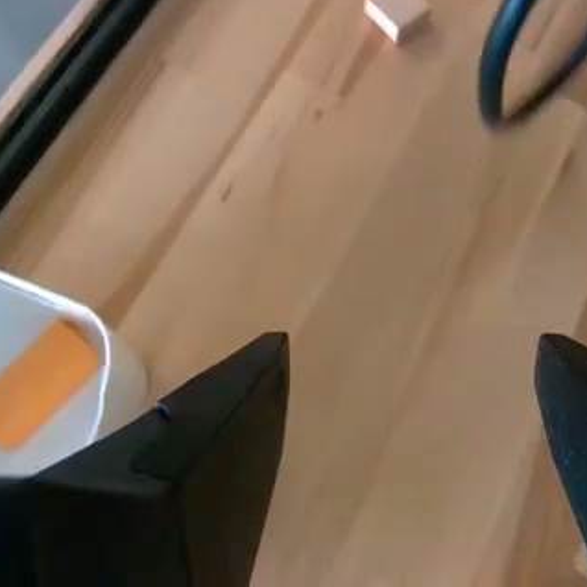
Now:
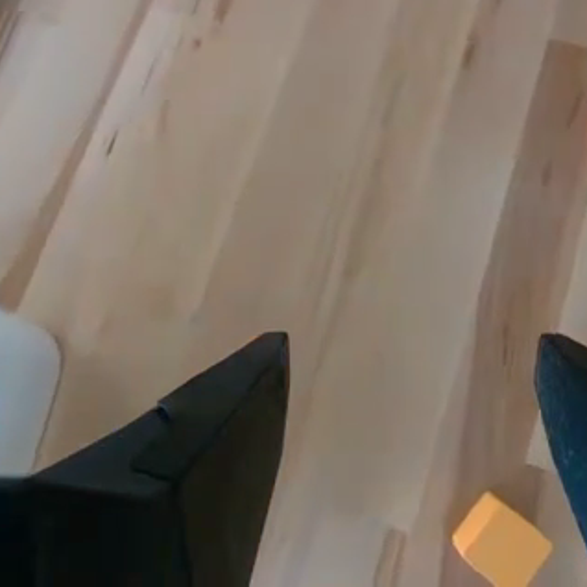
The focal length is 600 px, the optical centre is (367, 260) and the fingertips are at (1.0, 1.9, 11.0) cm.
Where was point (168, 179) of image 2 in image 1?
[275, 233]
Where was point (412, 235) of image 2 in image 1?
[494, 323]
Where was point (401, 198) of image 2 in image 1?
[488, 287]
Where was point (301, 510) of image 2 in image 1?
[356, 566]
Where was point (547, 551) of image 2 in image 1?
out of view
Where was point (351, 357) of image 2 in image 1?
[424, 425]
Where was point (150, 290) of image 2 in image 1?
[246, 331]
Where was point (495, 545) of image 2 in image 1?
out of view
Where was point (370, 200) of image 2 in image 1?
[459, 284]
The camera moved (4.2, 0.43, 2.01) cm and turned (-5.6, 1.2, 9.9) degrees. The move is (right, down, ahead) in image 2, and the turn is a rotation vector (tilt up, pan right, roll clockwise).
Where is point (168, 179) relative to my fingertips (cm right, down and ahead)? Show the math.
In image 1: (275, 233)
Lens distortion: small
Corrected for the turn = (275, 233) rotated by (5.6, -1.2, -9.9) degrees = (253, 191)
Disparity in x = 253 - 168 = 85 px
Pixels from centre = 253 - 367 = -114 px
Depth = (focal length * move right - pixels from centre * move ahead) / disparity = (600 * 4.2 - (-114) * 2.01) / 85 = (2520 - (-229.14)) / 85 = 2749.14 / 85 = 32.3 cm
Right of the camera = (x - centre x) * depth / focal length = (168 - 367) * 32.3 / 600 = -10.7 cm
Down from the camera = (y - centre y) * depth / focal length = (179 - 260) * 32.3 / 600 = -4.4 cm
Offset = (right, down, depth) - fingertips = (-10.7, -4.4, 32.3) - (1.0, 1.9, 11.0) = (-11.7, -6.3, 21.3) cm
If I closed now, would that point be between the fingertips? no
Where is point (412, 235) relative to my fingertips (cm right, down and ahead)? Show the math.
In image 1: (494, 323)
Lens distortion: small
Corrected for the turn = (494, 323) rotated by (5.6, -1.2, -9.9) degrees = (484, 243)
Disparity in x = 484 - 412 = 72 px
Pixels from centre = 484 - 367 = 117 px
Depth = (focal length * move right - pixels from centre * move ahead) / disparity = (600 * 4.2 - 117 * 2.01) / 72 = (2520 - 235.17) / 72 = 2284.83 / 72 = 31.7 cm
Right of the camera = (x - centre x) * depth / focal length = (412 - 367) * 31.7 / 600 = 2.4 cm
Down from the camera = (y - centre y) * depth / focal length = (235 - 260) * 31.7 / 600 = -1.3 cm
Offset = (right, down, depth) - fingertips = (2.4, -1.3, 31.7) - (1.0, 1.9, 11.0) = (1.4, -3.2, 20.7) cm
If I closed now, would that point be between the fingertips? no
